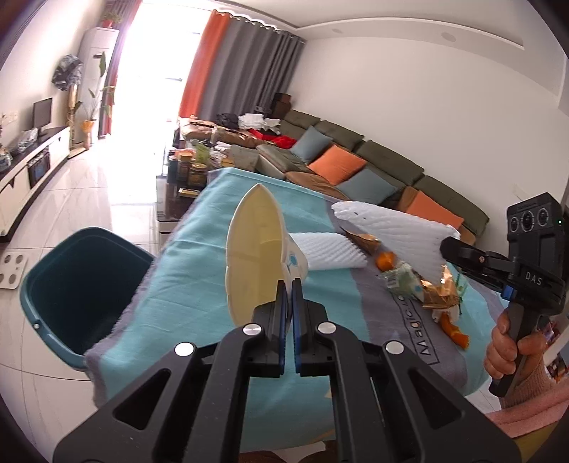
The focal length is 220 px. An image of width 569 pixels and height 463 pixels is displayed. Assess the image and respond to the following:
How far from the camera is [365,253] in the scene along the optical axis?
1.134ft

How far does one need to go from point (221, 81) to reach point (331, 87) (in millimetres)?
1677

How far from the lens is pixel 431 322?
0.811 ft

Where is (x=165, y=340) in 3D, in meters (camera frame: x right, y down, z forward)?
(-0.092, 0.083, 0.130)

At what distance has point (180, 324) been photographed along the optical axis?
14.6 centimetres

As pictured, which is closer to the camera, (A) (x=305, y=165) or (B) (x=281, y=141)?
(A) (x=305, y=165)

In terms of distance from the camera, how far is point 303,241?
273 millimetres

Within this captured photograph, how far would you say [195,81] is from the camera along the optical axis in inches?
98.65

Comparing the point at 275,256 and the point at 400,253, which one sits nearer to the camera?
the point at 275,256

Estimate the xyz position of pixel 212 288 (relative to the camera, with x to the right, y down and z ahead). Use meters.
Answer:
(-0.070, 0.054, 0.188)

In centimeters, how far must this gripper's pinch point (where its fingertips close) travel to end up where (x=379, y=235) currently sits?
8.6

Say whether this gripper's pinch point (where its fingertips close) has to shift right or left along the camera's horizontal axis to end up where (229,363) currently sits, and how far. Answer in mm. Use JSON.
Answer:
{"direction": "left", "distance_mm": 18}

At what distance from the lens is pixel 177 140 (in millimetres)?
1318

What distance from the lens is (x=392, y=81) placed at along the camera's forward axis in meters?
1.75

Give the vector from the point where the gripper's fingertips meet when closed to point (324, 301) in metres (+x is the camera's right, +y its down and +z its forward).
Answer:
(0.039, 0.043, 0.094)

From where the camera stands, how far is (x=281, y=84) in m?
3.17

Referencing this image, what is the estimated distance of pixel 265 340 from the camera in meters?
0.07

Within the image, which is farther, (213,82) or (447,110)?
(213,82)

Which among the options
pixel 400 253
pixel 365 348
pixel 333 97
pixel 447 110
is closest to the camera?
pixel 365 348

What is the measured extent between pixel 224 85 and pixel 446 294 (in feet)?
12.03

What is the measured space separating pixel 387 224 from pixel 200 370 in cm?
15.5

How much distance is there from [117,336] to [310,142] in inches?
91.04

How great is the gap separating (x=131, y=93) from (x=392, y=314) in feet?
12.77

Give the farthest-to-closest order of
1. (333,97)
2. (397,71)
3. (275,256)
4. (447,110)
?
(333,97), (397,71), (447,110), (275,256)

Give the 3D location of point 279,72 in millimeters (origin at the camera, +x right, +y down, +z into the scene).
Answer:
(-159, -2636, 3007)

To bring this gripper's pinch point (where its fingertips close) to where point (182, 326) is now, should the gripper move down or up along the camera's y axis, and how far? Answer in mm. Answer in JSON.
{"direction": "down", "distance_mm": 41}

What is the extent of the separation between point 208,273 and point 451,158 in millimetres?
1974
